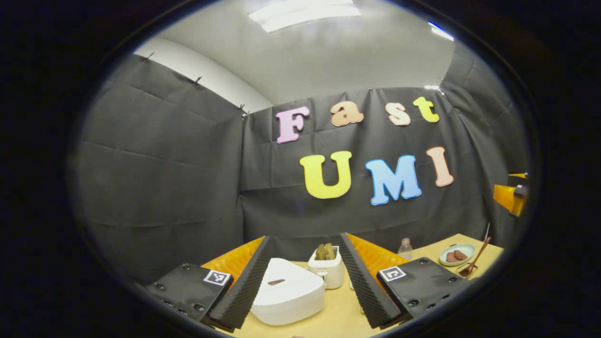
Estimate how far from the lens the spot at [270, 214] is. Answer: around 105 cm
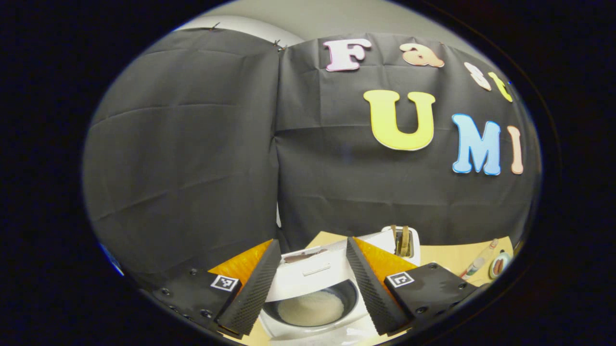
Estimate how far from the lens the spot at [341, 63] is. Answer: around 67 cm
